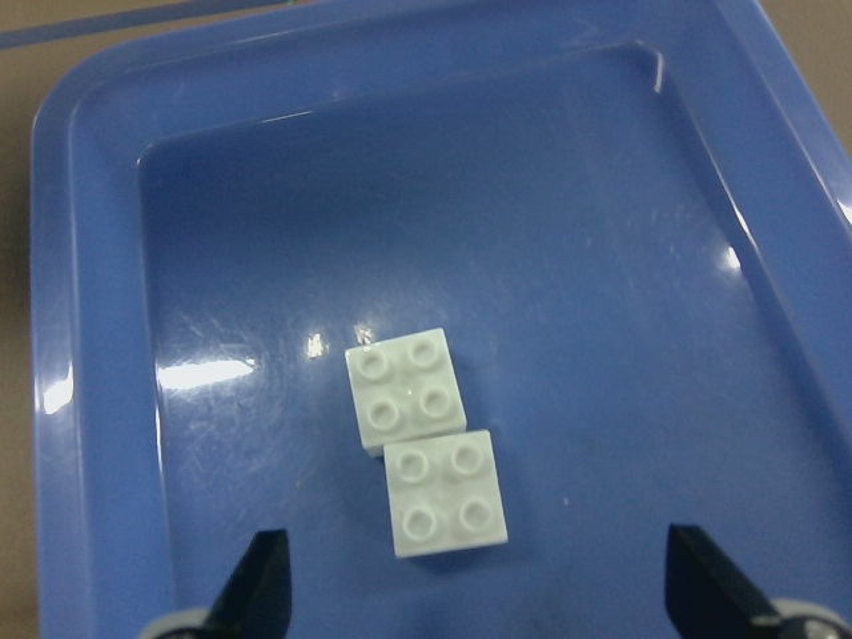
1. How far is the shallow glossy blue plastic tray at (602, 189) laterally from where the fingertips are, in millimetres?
Right: 54 mm
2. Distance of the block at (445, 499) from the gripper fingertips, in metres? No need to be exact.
0.02 m
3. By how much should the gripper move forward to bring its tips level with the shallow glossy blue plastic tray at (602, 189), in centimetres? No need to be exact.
9 cm
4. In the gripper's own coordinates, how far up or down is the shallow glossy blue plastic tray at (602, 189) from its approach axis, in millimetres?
Up: 98 mm
